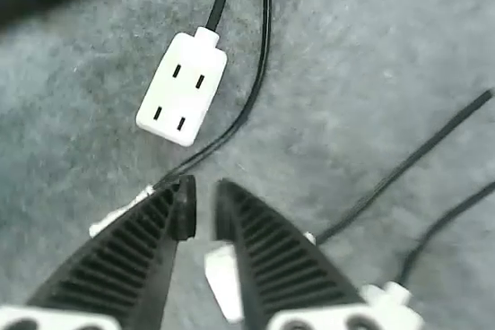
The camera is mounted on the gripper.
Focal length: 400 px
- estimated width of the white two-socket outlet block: 30 mm.
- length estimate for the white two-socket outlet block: 57 mm.
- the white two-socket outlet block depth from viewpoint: 194 mm.
